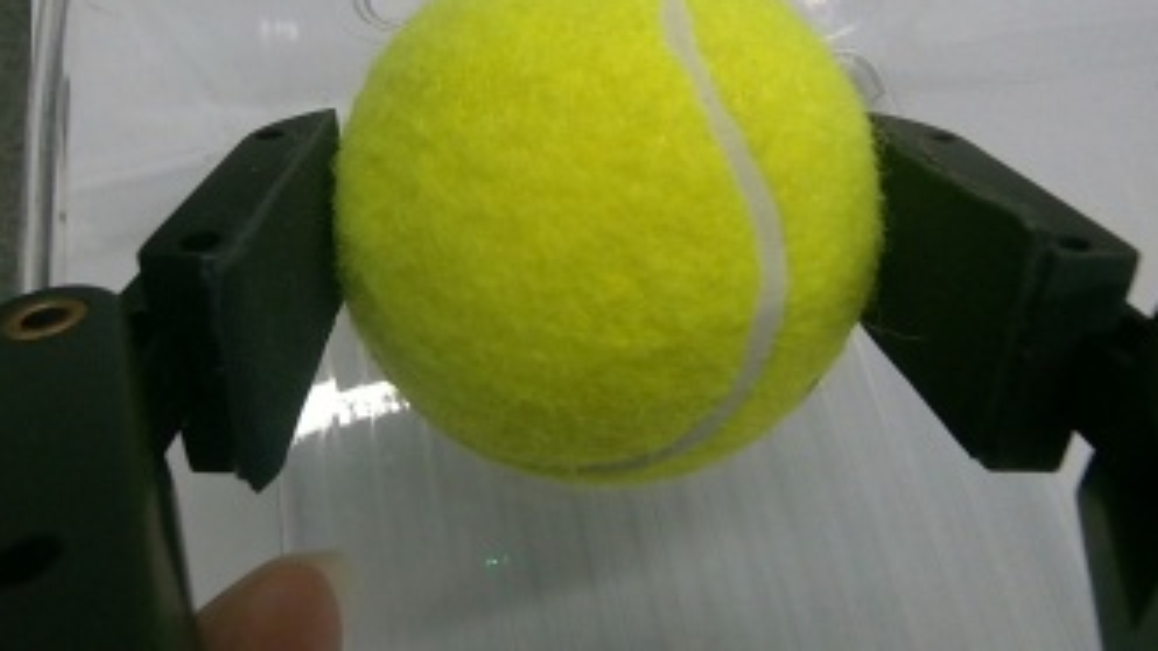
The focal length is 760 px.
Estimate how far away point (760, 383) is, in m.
0.084
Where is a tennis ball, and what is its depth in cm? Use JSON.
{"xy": [610, 190], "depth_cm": 7.7}
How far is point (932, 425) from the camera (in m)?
0.157
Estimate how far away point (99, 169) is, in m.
0.172
